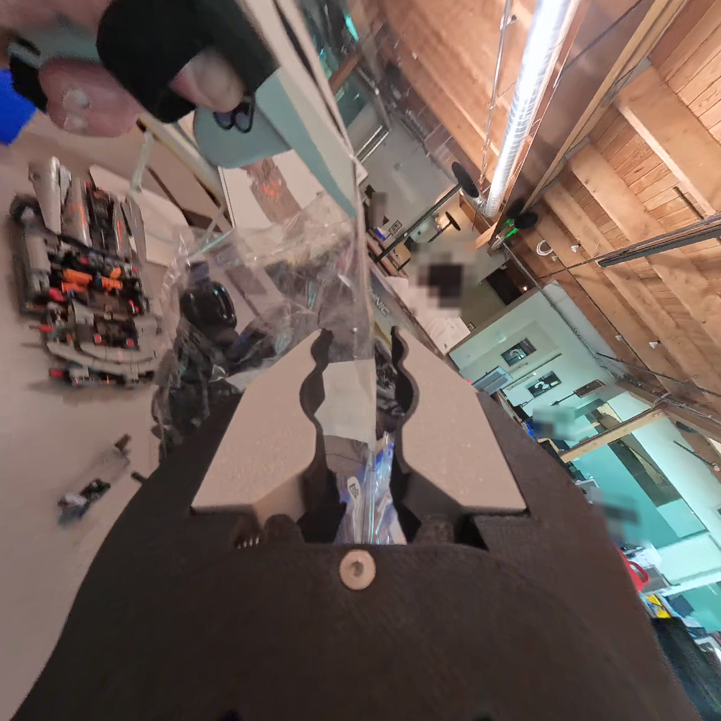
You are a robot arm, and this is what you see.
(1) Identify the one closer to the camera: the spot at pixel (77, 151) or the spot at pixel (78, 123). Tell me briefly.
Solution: The spot at pixel (78, 123), it seems.
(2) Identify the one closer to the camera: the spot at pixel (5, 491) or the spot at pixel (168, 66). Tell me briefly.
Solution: The spot at pixel (168, 66), it seems.
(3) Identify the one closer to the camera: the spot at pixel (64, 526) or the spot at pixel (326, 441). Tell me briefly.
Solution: The spot at pixel (326, 441), it seems.
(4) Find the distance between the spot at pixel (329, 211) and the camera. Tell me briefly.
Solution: I'd say 15.9 cm.
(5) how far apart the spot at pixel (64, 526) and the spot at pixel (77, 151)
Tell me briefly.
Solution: Somewhere around 65.4 cm.
